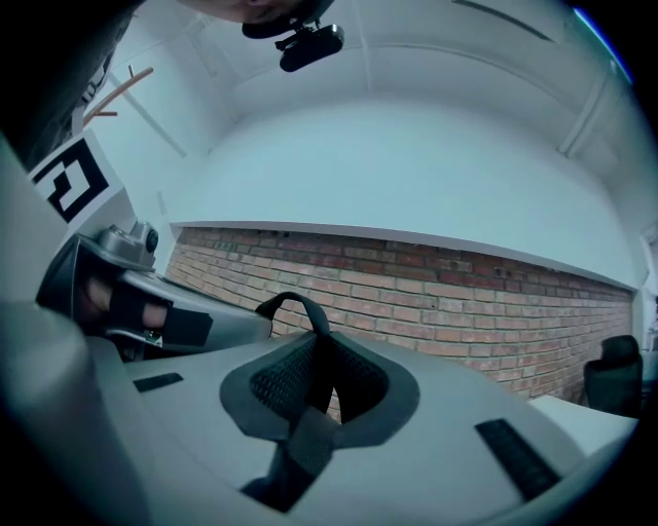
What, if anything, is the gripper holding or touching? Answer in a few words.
Nothing that I can see.
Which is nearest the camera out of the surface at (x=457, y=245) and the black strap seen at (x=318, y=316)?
The black strap seen at (x=318, y=316).
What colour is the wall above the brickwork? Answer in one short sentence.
The wall above the brickwork is white.
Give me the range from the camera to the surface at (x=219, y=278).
Approx. 83.0 cm.
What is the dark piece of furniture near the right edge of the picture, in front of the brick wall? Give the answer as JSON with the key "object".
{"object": "chair"}
